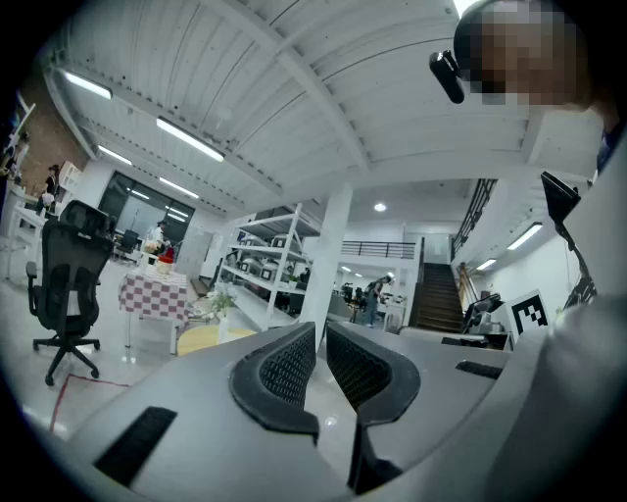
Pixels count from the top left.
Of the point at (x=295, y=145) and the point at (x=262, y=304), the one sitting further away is the point at (x=262, y=304).
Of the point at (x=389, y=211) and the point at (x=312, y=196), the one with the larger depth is the point at (x=389, y=211).
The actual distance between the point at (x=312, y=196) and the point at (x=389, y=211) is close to 5.9m.
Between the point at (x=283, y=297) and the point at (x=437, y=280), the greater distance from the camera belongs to the point at (x=437, y=280).
